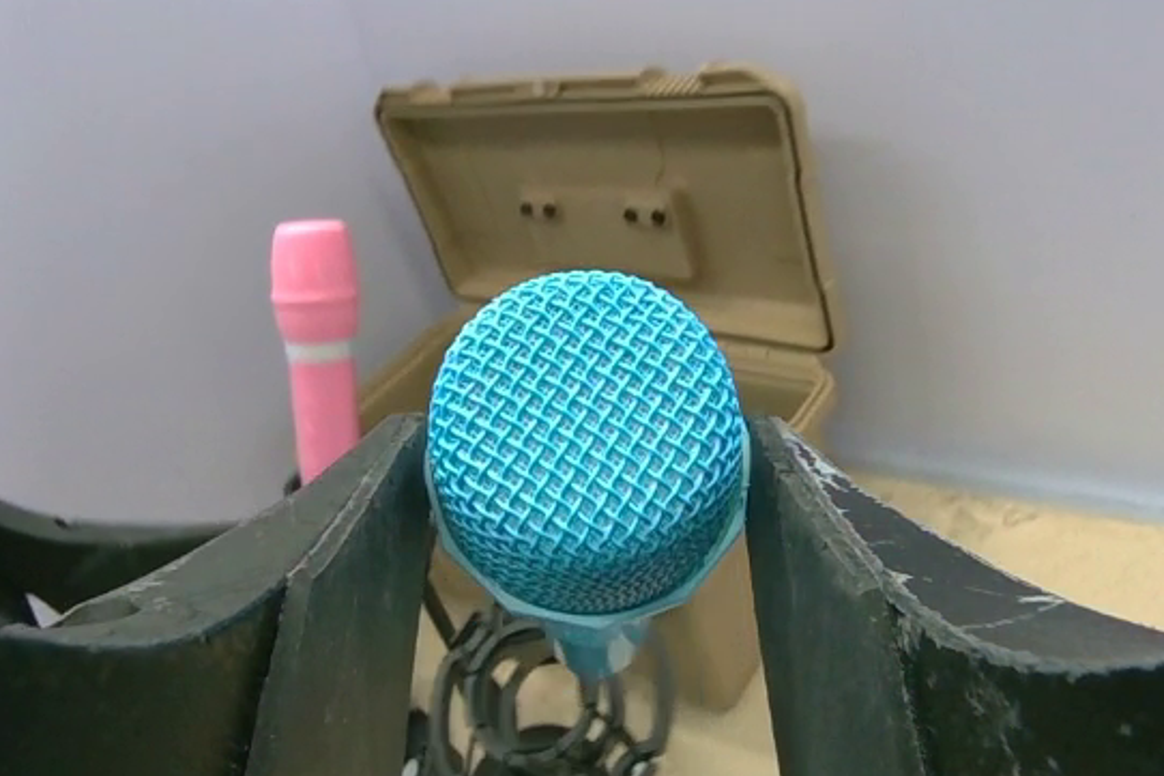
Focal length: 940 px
> To bring the pink microphone @ (310, 248) to the blue microphone @ (589, 435), is the motion to the right or to the left in the image? Answer in JSON.
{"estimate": "right"}
> Looking at the picture, is the blue microphone @ (589, 435) down or up from the pink microphone @ (310, 248)? Just say which. Answer in JSON.
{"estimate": "down"}
> Is the blue microphone @ (589, 435) less broad than 8cm? Answer in JSON.
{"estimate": true}
> The pink microphone @ (310, 248) is staying where it is; to get the blue microphone @ (589, 435) there, must it go farther from the camera or closer to it? Answer in JSON.
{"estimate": "farther"}
